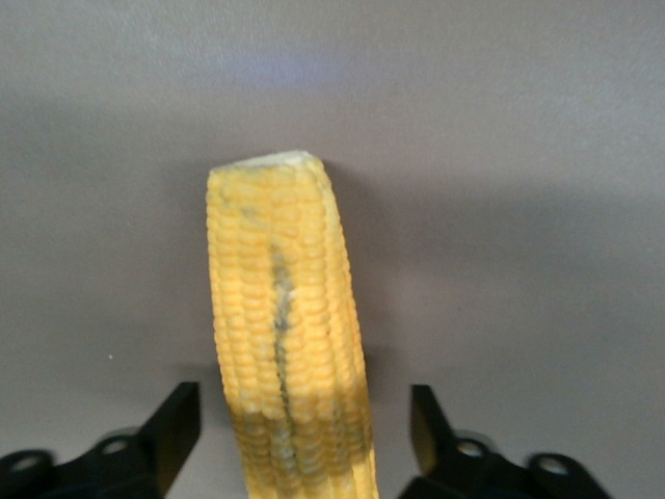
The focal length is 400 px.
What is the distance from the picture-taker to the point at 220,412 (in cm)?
17.0

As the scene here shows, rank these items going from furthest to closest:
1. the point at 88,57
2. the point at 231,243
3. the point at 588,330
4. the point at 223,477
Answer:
the point at 223,477
the point at 588,330
the point at 88,57
the point at 231,243

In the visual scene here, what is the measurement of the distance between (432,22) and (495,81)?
2.8 cm

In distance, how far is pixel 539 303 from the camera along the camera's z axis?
155mm

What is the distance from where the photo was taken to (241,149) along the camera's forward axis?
5.45 inches

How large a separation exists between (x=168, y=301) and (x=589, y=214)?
0.161m

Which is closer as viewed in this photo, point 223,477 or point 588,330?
point 588,330

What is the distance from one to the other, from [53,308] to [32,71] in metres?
0.086

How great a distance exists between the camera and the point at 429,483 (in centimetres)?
8.8

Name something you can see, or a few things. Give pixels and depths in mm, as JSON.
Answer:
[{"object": "corn", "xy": [282, 312], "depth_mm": 111}]

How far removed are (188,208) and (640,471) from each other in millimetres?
224

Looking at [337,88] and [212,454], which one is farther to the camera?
[212,454]

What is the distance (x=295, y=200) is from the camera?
0.109 m

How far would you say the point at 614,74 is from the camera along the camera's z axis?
131 mm

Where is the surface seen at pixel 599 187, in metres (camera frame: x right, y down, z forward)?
(0.094, -0.023, 0.142)

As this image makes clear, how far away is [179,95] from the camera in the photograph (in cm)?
13.3

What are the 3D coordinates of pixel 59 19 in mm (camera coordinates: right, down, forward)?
(-87, -74, 127)

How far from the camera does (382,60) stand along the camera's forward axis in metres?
0.130
